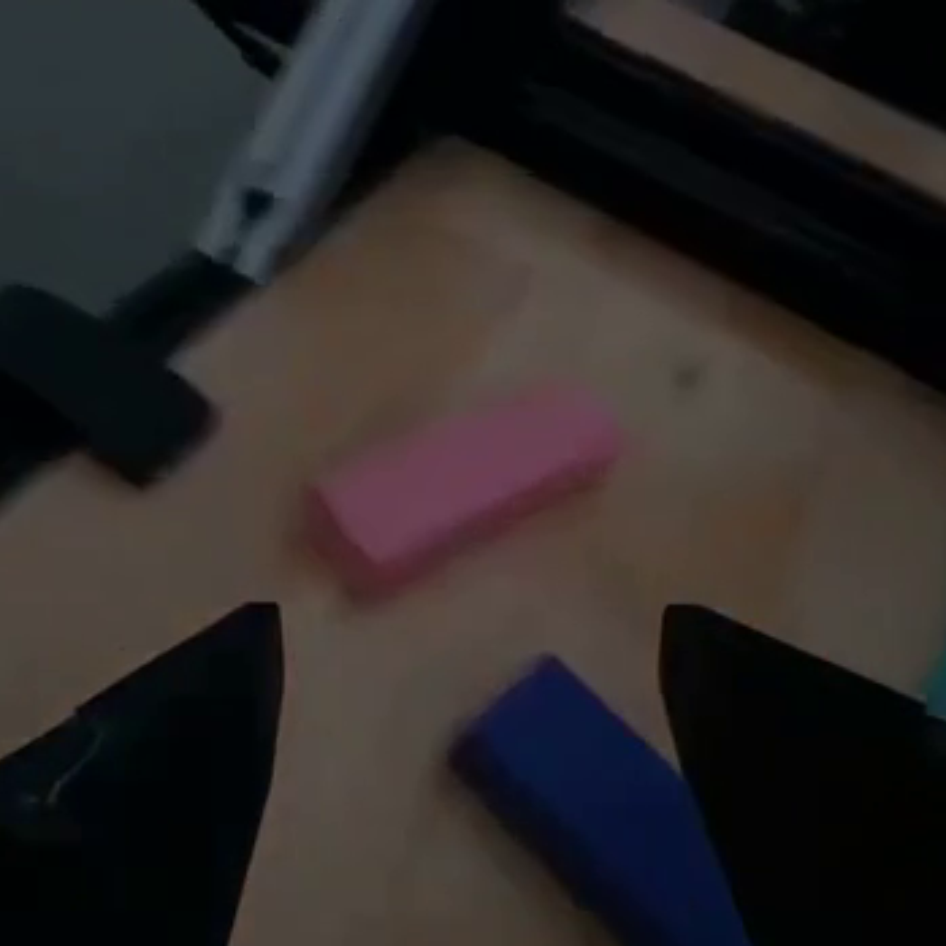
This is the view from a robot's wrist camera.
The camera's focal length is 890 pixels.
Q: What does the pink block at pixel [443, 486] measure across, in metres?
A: ~0.027 m
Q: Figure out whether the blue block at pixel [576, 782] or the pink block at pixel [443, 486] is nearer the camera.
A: The blue block
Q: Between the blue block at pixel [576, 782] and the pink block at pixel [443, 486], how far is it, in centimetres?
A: ~6.5 cm
